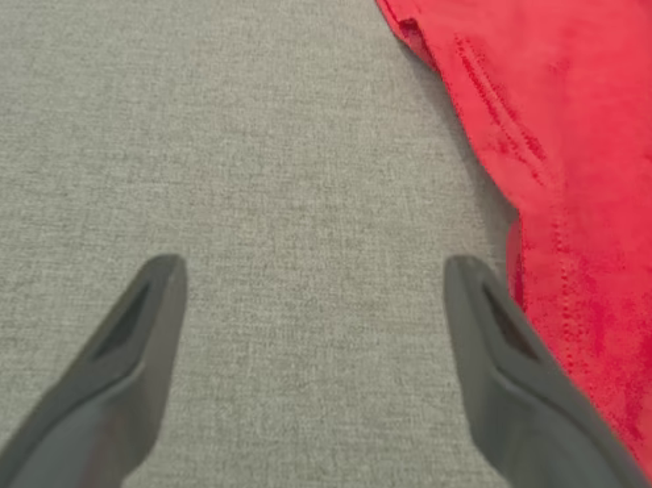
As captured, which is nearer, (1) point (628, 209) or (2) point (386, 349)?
(2) point (386, 349)

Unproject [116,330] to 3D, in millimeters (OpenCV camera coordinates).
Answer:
(-29, 12, 88)

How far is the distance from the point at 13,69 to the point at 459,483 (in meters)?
0.227

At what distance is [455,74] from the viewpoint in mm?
252

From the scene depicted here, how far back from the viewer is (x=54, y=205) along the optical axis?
20.5cm

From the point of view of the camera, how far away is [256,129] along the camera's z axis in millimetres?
240

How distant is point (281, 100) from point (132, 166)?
0.067 metres

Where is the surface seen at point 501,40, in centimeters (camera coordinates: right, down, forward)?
(7.2, -8.5, 26.6)

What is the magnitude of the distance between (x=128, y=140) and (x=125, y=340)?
0.518 ft

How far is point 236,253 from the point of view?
0.655 ft

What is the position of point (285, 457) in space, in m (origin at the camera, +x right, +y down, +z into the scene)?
(-0.010, 0.054, 0.162)

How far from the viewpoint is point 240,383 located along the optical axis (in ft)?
0.566

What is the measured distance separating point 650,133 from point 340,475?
0.184 m

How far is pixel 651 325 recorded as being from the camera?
0.637ft

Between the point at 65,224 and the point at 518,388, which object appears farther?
the point at 65,224

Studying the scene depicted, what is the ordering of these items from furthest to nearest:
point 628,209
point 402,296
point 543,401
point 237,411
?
point 628,209, point 402,296, point 237,411, point 543,401

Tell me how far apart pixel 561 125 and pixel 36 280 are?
0.189m

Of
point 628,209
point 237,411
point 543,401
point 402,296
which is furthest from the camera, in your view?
point 628,209

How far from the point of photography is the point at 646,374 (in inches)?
7.17

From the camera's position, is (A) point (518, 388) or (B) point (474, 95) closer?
(A) point (518, 388)

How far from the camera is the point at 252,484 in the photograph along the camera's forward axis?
0.157 meters

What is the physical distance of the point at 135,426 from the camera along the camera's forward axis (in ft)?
0.266
